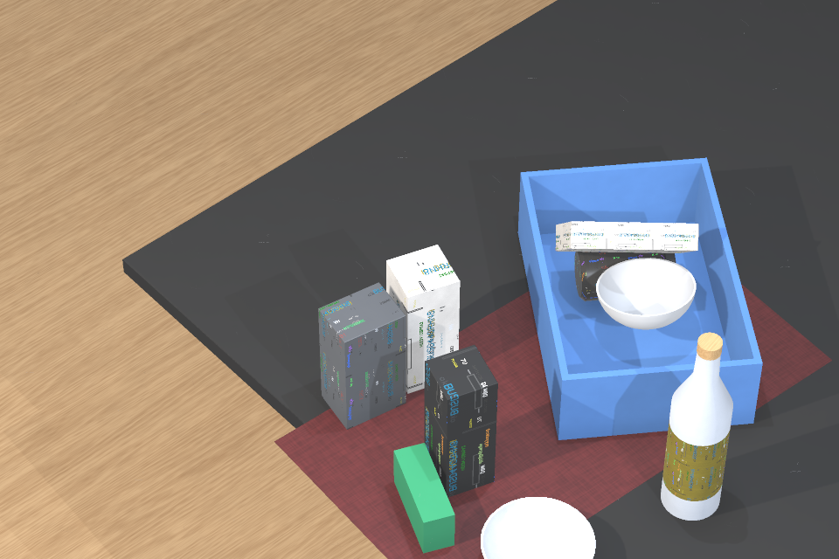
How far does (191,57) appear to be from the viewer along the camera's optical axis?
15.911 ft

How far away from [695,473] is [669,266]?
36.6 cm

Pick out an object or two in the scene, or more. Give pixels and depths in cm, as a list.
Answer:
- box [363,355]: 328.3 cm
- bowl [646,292]: 347.1 cm

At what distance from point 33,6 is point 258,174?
25.36 inches

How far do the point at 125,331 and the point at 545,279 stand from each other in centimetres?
119.2

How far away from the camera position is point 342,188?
3.678 m

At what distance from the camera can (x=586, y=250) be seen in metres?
3.421

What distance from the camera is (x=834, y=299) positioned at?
353.3 cm

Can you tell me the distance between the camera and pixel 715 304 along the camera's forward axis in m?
3.521

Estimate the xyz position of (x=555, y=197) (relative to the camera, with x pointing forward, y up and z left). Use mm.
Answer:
(3561, 113, -189)

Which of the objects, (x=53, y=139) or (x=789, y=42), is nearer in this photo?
(x=789, y=42)

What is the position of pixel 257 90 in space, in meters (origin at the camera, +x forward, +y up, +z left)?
(4.787, 0.353, 0.302)

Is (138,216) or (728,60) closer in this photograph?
(728,60)

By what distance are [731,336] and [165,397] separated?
119.4 cm

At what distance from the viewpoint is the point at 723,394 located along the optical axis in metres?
3.131

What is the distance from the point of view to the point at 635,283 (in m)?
3.474

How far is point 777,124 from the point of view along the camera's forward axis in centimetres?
377.0

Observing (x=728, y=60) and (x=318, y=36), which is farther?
(x=318, y=36)
